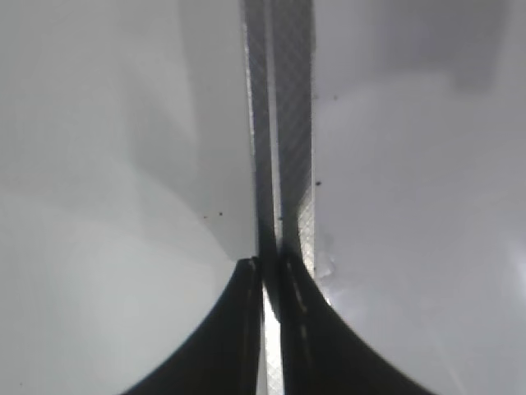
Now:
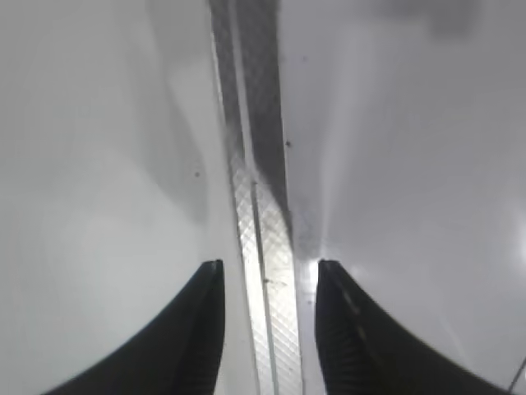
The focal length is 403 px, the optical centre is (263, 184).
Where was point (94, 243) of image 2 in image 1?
[93, 274]
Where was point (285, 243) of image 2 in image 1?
hidden
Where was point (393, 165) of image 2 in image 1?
[413, 197]
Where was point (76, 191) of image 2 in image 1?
[76, 218]
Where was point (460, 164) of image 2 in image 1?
[485, 198]
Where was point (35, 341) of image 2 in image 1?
[27, 376]
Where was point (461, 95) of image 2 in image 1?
[487, 125]
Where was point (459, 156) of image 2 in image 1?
[483, 189]
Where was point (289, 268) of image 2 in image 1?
hidden
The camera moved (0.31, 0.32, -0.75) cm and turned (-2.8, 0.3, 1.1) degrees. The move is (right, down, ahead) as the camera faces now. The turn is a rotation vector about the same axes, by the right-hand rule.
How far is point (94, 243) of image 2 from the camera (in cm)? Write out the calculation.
In image 1: (93, 274)
Lens distortion: small
Without the rotation = (93, 274) rotated by (2.8, -0.3, -1.1) degrees = (94, 257)
Shift in y = 257 − 243 = 14 px
Pixels from centre = 257 − 184 = 73 px
Depth = (focal length × move down − pixels from centre × move ahead) / shift = (403 × 0.32 − 73 × (-0.75)) / 14 = (128.96 − (-54.75)) / 14 = 183.71 / 14 = 13.1 cm
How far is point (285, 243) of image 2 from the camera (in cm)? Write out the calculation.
In image 1: hidden, so can't triangulate
Estimated depth ≈ 14.1 cm
